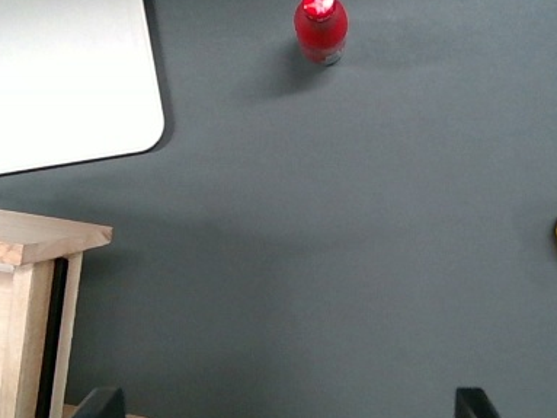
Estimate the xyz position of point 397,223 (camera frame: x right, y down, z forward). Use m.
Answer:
(0.141, 0.017, 0.655)

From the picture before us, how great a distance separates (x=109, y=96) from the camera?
66.7 cm

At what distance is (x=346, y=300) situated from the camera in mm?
668

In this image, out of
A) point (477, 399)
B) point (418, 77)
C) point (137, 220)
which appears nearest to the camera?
point (477, 399)

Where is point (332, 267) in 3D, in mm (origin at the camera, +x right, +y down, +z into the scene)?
(65, 69, 666)

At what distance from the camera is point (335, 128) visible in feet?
2.13

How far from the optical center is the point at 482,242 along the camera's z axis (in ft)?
2.13

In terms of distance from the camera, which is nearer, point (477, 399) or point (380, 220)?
point (477, 399)

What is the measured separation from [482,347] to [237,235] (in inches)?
12.74

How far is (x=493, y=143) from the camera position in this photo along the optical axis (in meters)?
0.64

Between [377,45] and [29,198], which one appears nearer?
[377,45]

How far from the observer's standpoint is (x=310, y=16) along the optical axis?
1.571 ft

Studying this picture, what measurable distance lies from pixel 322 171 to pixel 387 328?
8.05 inches

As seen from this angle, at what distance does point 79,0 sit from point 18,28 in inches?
3.10

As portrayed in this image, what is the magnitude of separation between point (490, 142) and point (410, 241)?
0.15 metres

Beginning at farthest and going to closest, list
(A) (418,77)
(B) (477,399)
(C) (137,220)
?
1. (C) (137,220)
2. (A) (418,77)
3. (B) (477,399)

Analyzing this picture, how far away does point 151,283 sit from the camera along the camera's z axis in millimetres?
685

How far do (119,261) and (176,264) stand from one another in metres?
0.07

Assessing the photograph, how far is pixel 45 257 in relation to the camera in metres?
0.42

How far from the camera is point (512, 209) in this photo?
0.64 m

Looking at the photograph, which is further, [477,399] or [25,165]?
[25,165]

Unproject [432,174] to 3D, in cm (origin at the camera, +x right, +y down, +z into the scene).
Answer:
(18.1, -4.1, 64.6)

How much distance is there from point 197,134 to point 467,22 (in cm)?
33.9
